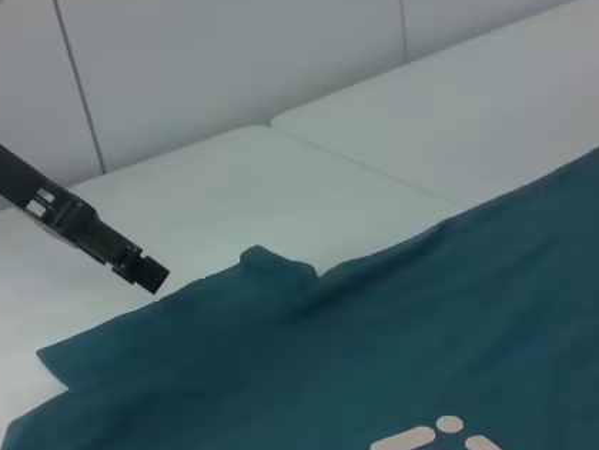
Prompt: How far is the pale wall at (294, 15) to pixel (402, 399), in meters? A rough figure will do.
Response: approx 0.58 m

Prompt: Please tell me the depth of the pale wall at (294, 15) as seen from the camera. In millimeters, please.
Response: It's roughly 953 mm from the lens.

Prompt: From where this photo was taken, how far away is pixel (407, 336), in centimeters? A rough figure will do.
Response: Its depth is about 53 cm.

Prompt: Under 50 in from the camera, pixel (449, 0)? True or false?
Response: True.

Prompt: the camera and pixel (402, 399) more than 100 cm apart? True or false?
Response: False.

